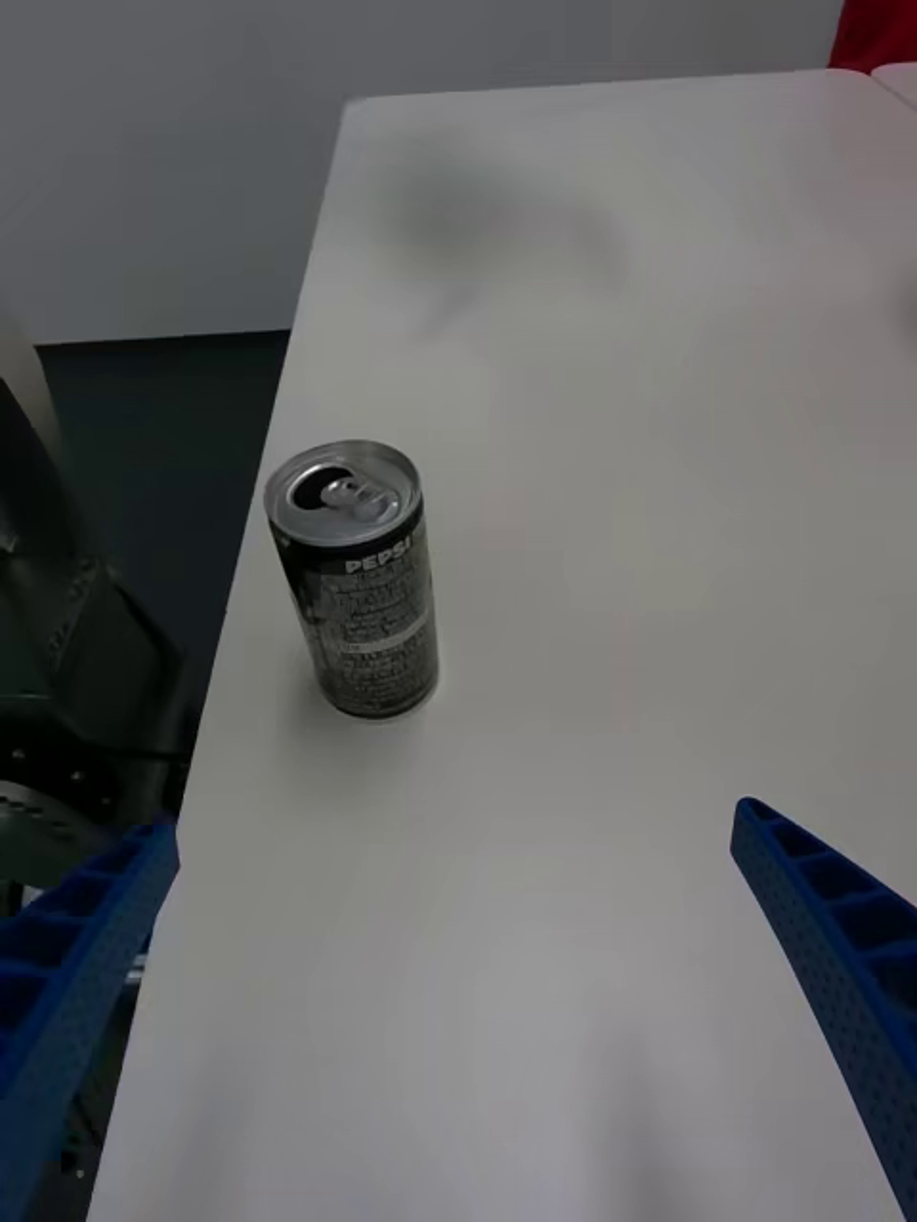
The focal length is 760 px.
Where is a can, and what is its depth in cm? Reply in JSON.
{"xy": [352, 541], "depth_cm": 23.1}
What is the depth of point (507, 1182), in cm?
20.1
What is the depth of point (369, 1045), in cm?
22.4
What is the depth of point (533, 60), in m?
1.414
